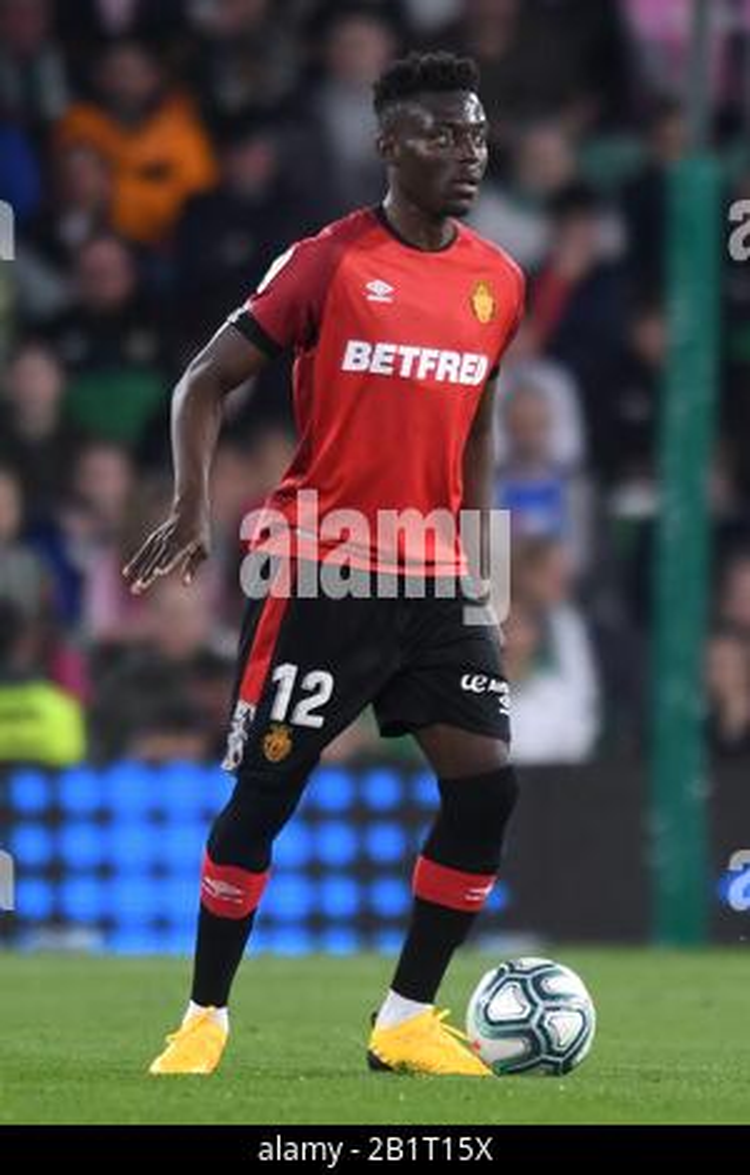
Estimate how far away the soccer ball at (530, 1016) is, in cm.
849.2
